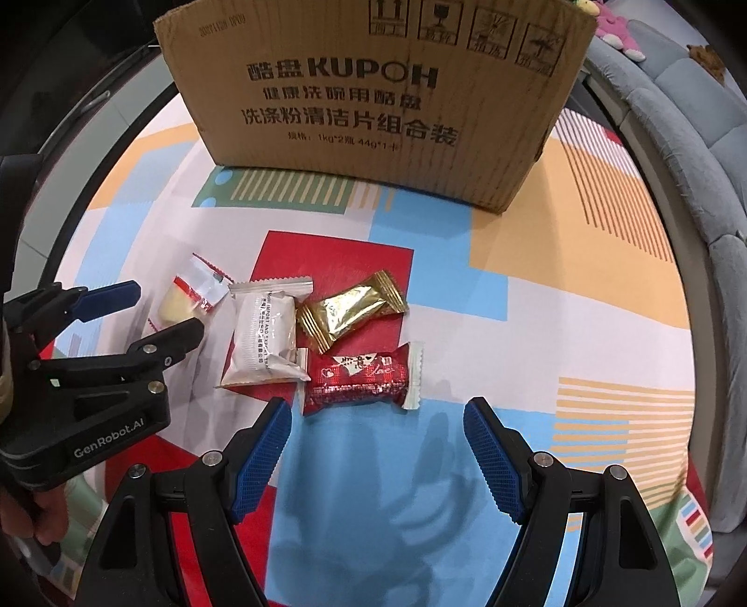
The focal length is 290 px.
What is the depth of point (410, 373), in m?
0.134
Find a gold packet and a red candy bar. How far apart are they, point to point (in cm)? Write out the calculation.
Gold packet: pixel (338, 314), depth ≈ 14.6 cm
Red candy bar: pixel (379, 376), depth ≈ 13.0 cm
Offset in the image plane ≈ 3.5 cm
Depth offset = 14.6 - 13.0 = 1.6 cm
Straight-line distance = sqrt(offset in the image plane^2 + depth offset^2) = sqrt(3.5^2 + 1.6^2) = 3.8 cm
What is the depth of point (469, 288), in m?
0.163
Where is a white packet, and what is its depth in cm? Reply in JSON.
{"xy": [265, 355], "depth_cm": 12.3}
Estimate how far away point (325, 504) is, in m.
0.128
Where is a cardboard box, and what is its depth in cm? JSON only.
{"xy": [444, 97], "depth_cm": 10.4}
